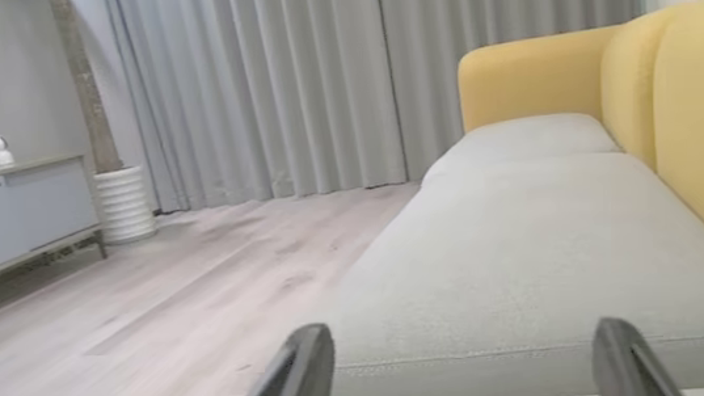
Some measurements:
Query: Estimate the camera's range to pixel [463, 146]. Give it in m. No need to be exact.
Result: roughly 2.32 meters
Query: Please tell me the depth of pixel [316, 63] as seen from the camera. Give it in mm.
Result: roughly 3992 millimeters
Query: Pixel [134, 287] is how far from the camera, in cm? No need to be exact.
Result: roughly 258 centimeters
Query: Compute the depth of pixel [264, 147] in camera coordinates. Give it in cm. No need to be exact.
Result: roughly 417 centimeters
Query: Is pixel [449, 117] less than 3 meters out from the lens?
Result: no
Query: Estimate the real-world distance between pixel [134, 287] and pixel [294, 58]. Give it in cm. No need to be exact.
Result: roughly 190 centimeters
